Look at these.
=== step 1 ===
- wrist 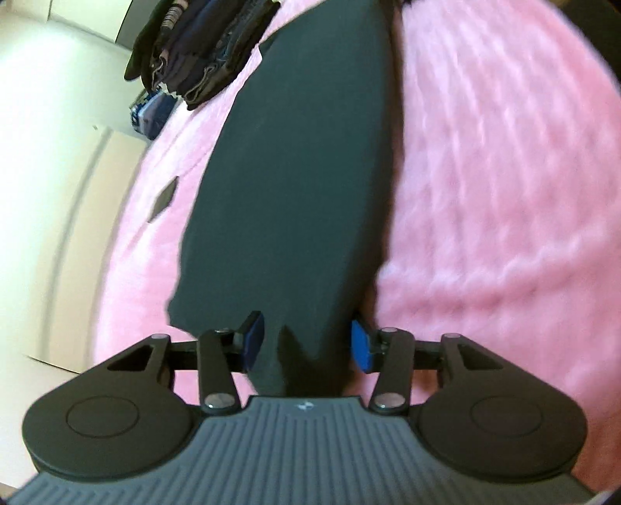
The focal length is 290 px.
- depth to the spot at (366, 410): 2.3 inches.
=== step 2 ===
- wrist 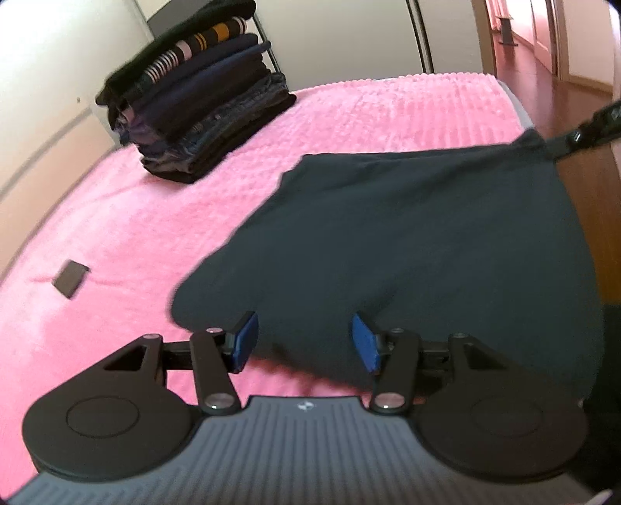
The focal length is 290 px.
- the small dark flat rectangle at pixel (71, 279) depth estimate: 19.8 inches.
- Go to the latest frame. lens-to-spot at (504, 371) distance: 2.5 inches.
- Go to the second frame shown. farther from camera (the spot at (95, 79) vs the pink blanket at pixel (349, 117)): The spot at (95, 79).
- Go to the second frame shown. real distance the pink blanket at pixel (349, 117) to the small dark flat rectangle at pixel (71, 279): 28.5 inches.
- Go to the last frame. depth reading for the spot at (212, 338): 3.7 inches.
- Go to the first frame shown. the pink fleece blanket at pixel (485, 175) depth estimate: 4.8 inches.
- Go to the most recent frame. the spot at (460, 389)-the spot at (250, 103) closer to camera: The spot at (460, 389).
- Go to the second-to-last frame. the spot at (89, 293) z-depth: 53.7 inches.
